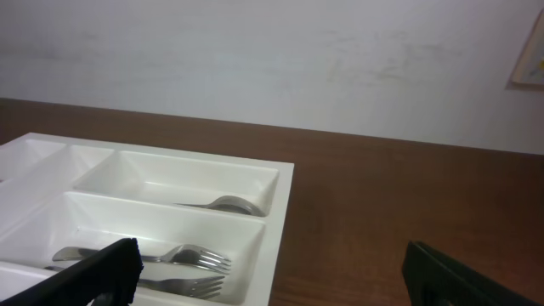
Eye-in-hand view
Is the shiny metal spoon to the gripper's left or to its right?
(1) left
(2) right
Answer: 1
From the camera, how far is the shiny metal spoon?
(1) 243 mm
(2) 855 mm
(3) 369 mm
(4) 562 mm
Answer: 3
